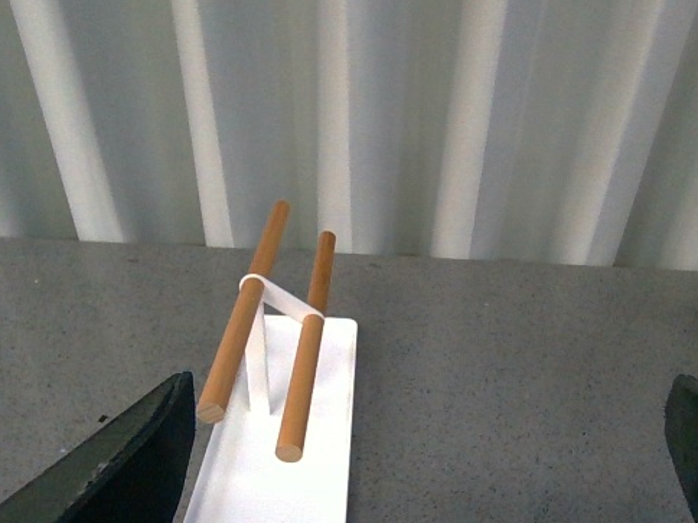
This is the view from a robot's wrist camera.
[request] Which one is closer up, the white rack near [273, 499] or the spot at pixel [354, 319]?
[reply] the white rack near [273, 499]
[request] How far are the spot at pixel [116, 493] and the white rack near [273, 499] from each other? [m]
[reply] 0.353 m
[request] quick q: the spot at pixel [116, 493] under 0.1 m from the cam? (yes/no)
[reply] yes
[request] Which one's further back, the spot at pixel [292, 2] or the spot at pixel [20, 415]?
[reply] the spot at pixel [292, 2]
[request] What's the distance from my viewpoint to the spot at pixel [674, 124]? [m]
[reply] 0.622 m
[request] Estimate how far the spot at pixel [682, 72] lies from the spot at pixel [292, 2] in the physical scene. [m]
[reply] 0.411 m
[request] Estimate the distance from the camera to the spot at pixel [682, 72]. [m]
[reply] 0.591 m
